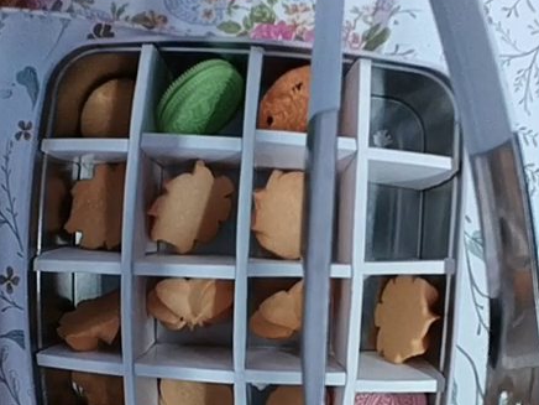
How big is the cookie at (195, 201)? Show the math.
Physical size ≈ 3.6 cm
Opposite edges: (169, 243), (212, 175)
Apparent size = sqrt((212 - 169)^2 + (243 - 175)^2) = 80 px
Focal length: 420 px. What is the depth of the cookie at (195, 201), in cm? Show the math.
Distance = focal length * physical size / apparent size = 420 * 3.6 / 80 = 18.9 cm
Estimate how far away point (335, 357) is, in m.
0.175
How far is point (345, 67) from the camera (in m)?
0.171
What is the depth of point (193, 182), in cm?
17.1
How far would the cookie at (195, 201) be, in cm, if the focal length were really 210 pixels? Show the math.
Distance = focal length * physical size / apparent size = 210 * 3.6 / 80 = 9.4 cm
